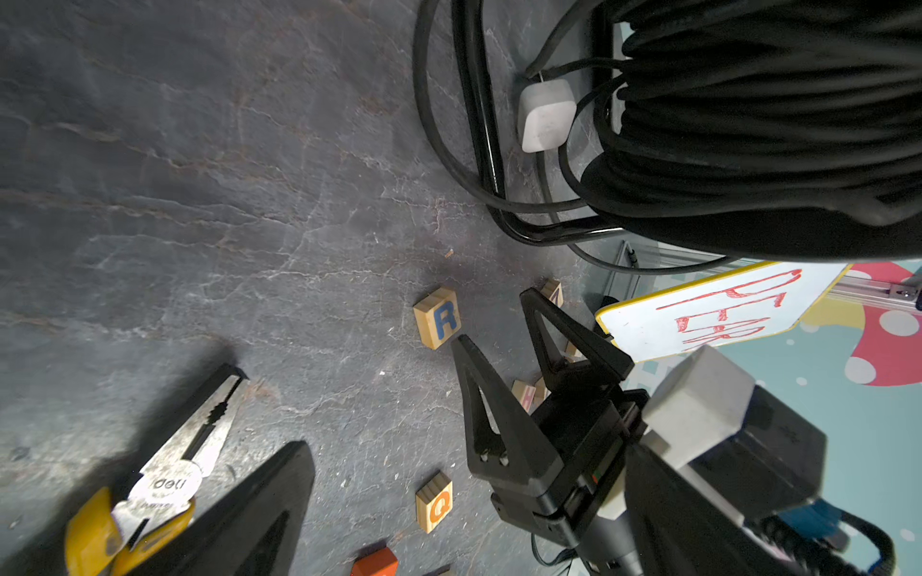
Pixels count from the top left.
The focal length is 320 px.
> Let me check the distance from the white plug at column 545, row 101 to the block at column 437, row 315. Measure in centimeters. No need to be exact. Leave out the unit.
16
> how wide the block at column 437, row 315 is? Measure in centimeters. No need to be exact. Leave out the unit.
3
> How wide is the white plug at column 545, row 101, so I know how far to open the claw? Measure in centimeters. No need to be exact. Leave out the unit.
4
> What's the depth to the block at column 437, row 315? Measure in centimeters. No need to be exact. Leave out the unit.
22
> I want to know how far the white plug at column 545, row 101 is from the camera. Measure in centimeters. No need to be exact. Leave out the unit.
22
